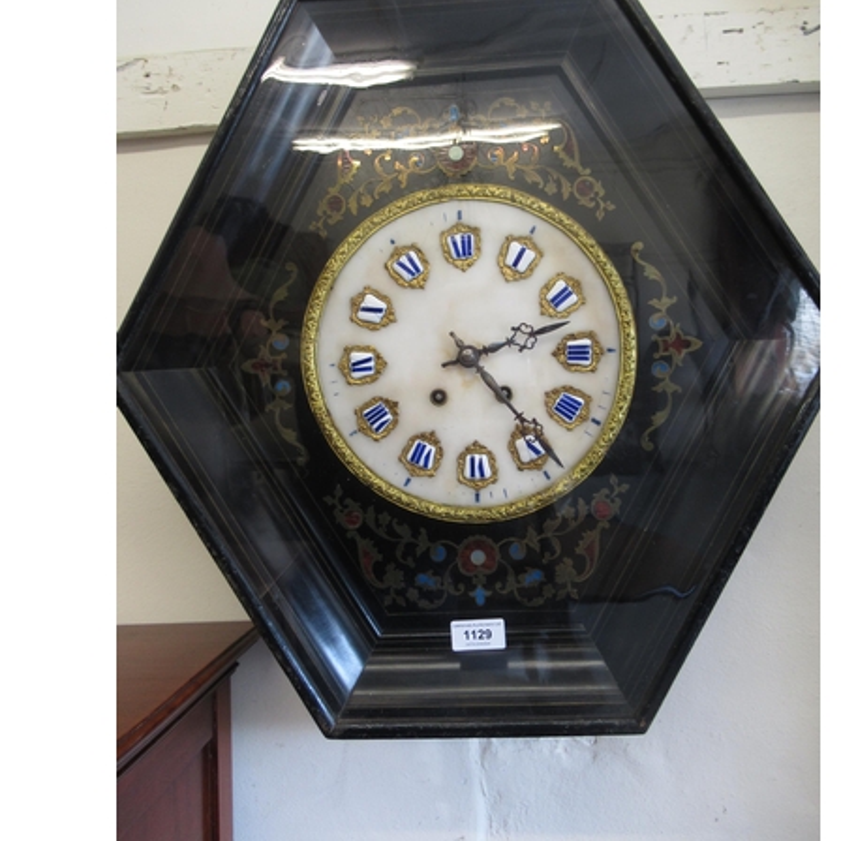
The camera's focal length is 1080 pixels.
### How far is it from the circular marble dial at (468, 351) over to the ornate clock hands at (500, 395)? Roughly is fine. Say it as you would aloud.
Four centimetres

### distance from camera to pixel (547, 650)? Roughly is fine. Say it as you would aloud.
Seventy-nine centimetres

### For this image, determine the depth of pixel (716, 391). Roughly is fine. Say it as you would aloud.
Seventy-eight centimetres

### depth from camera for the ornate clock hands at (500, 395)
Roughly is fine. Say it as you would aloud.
Eighty centimetres

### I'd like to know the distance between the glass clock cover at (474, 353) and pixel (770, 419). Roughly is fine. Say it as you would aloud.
Twenty-two centimetres

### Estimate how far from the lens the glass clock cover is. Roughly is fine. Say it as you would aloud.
Eighty centimetres

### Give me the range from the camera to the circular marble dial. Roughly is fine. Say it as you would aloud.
Eighty centimetres

